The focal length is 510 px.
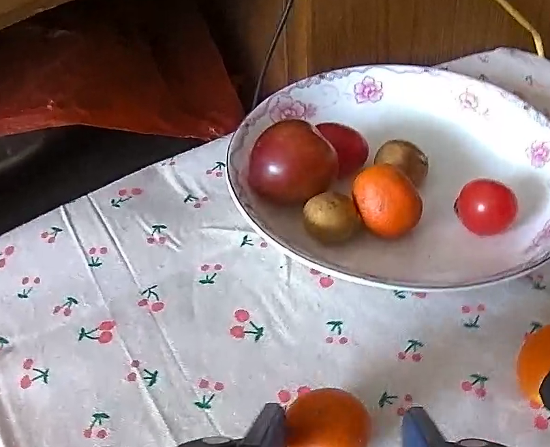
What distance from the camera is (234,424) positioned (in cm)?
18.1

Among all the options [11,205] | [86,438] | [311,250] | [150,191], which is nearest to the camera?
[86,438]

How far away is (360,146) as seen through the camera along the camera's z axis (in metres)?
0.27

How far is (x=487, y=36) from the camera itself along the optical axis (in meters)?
0.37

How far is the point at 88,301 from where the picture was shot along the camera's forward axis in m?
0.23

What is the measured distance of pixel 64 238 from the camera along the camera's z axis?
25.5 cm

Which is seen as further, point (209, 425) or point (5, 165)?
point (5, 165)

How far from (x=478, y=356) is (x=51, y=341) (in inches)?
7.44

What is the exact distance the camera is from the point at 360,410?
0.527ft

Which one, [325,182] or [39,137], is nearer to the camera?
[325,182]

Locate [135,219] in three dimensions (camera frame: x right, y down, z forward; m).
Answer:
(-0.074, -0.003, 0.262)

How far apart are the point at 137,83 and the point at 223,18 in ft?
0.45

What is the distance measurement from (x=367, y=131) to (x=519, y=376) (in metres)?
0.17

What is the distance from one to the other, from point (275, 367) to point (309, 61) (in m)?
0.22

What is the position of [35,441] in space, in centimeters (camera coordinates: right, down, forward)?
(-10.1, 8.4, 17.7)

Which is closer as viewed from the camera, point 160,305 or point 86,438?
point 86,438

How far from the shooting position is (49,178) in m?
0.35

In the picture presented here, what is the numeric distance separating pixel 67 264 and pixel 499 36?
0.36 meters

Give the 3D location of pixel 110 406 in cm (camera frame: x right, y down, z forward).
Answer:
(-6.8, 7.1, 18.9)

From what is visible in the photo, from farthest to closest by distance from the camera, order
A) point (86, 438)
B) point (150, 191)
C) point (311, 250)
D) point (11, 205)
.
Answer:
point (11, 205) > point (150, 191) > point (311, 250) > point (86, 438)

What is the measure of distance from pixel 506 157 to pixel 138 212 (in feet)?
0.68

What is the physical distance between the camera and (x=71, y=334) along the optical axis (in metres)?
0.21

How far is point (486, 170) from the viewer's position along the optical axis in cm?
27.0
